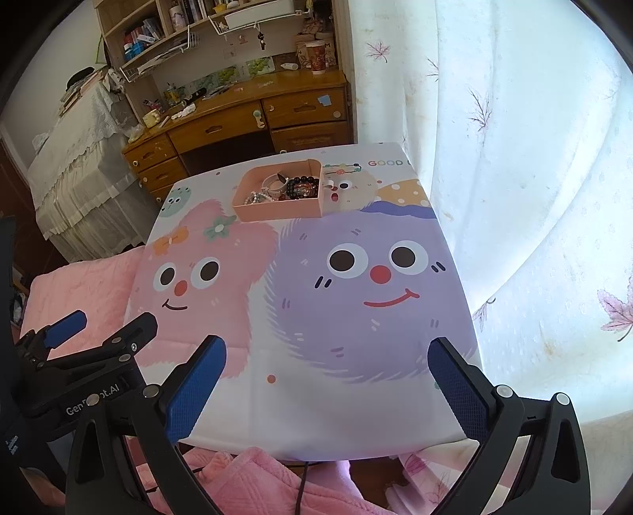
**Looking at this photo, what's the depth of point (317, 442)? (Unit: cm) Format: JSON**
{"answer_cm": 26.7}

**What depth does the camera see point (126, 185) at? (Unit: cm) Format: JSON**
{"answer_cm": 100.1}

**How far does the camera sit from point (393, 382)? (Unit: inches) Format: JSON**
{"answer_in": 11.7}

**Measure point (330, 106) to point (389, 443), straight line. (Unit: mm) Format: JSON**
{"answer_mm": 1080}

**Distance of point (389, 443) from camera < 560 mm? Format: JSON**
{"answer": true}

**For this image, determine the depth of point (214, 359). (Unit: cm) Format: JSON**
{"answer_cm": 9.6}

